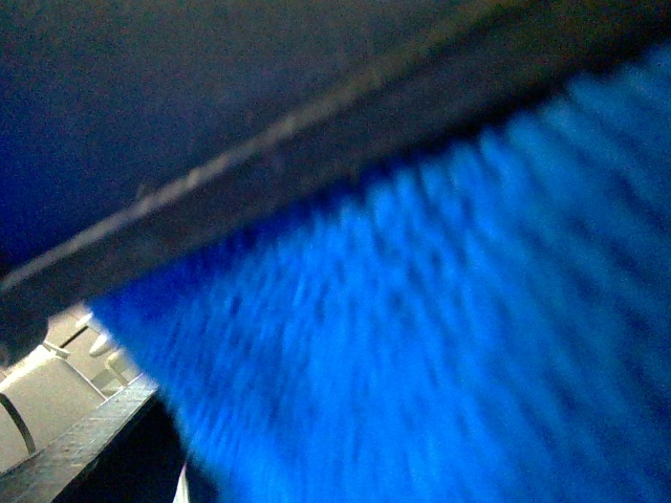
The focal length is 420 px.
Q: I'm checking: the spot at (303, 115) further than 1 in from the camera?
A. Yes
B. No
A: A. Yes
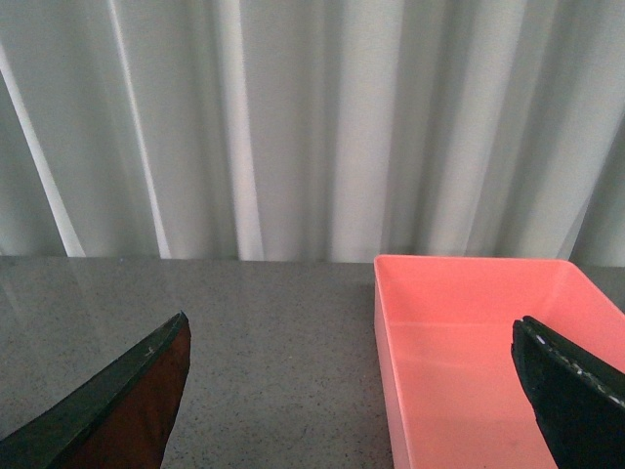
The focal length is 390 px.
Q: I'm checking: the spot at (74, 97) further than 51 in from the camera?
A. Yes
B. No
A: B. No
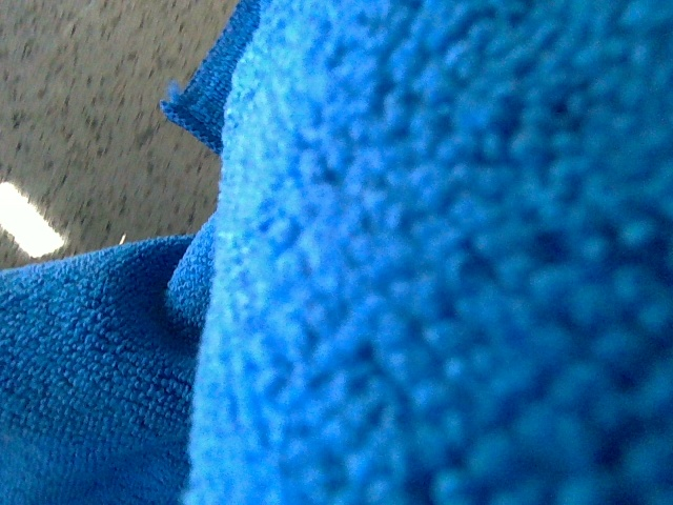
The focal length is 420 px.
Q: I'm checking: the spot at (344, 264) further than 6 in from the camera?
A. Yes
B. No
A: B. No
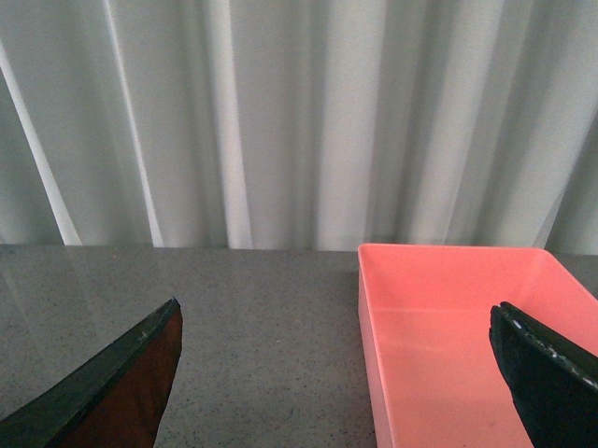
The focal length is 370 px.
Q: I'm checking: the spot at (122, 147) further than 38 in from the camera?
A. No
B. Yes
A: A. No
